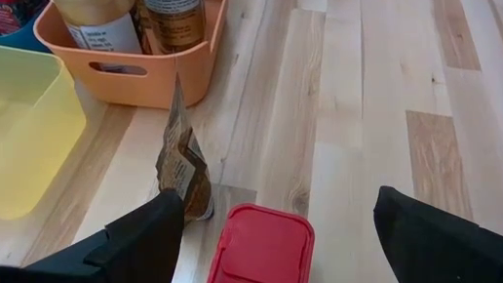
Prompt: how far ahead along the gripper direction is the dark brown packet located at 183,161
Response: 9.9 centimetres.

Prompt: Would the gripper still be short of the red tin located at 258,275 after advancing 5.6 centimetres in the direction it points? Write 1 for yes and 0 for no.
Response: 0

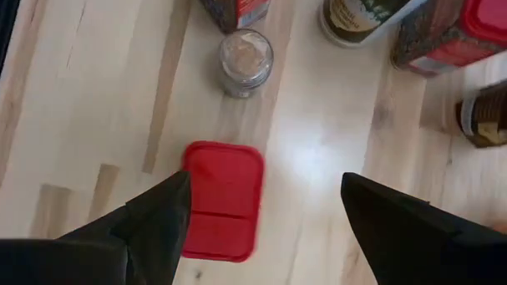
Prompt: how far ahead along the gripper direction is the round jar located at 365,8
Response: 11.1 centimetres.

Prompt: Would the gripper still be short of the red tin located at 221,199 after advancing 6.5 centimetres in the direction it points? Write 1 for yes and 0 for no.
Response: 0

